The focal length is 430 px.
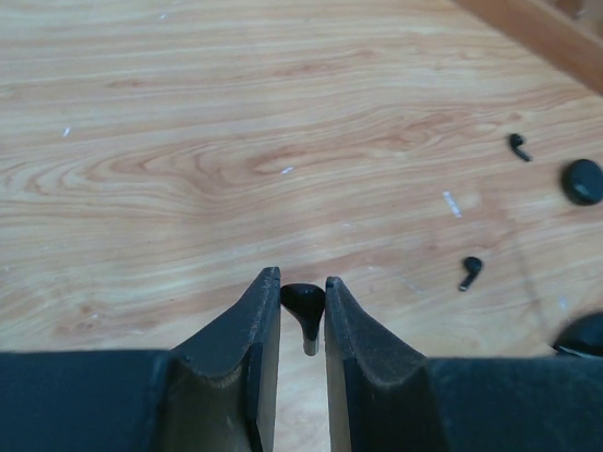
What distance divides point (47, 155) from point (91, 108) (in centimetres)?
4.7

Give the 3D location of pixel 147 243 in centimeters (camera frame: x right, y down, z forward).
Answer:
(-11.0, 1.3, 30.6)

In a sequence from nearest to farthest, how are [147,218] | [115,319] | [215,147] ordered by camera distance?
[115,319]
[147,218]
[215,147]

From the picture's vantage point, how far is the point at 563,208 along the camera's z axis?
1.399 feet

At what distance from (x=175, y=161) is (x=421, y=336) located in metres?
0.241

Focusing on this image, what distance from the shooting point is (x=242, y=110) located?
352mm

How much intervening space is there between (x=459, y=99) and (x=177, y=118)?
0.272 m

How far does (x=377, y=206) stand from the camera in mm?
366

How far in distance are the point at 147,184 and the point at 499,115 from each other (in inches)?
13.63

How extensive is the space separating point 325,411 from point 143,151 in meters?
0.236

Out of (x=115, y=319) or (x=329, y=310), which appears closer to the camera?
(x=329, y=310)

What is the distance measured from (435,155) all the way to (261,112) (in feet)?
0.545

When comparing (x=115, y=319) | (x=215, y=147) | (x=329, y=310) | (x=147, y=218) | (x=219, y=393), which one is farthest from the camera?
(x=215, y=147)

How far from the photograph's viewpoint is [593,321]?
15.33 inches

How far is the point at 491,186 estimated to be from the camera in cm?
40.6

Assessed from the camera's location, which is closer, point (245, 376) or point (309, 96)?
point (245, 376)

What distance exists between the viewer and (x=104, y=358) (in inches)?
1.34

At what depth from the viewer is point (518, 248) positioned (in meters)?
0.398

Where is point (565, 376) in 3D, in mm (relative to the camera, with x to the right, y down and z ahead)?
(21, 12, 33)

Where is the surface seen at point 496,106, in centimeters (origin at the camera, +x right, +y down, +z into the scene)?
(20.0, -12.3, 43.3)

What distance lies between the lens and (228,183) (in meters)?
0.333

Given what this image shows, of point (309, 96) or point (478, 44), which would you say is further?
point (478, 44)

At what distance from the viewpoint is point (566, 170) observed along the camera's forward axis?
1.409 feet
